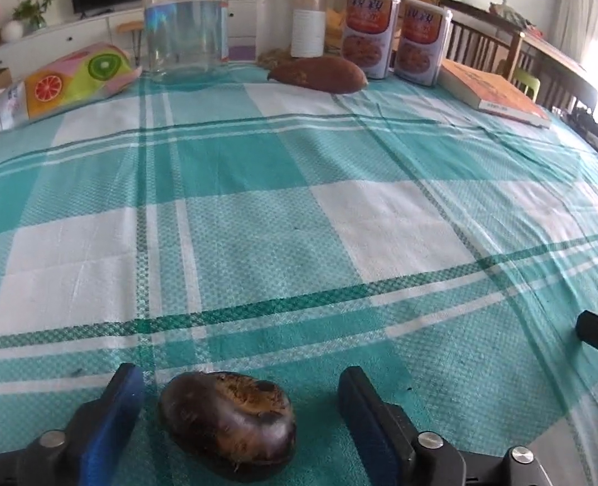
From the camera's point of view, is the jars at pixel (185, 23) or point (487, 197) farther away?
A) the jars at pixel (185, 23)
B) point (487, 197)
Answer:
A) the jars at pixel (185, 23)
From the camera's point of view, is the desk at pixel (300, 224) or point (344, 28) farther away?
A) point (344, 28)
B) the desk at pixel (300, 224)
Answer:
A) point (344, 28)
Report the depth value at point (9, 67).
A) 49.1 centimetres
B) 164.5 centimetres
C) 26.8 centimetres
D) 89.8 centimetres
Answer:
B) 164.5 centimetres
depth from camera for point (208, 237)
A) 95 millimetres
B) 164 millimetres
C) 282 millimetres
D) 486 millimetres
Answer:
B) 164 millimetres
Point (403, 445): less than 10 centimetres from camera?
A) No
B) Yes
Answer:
B) Yes
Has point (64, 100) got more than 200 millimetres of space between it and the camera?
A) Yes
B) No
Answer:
A) Yes
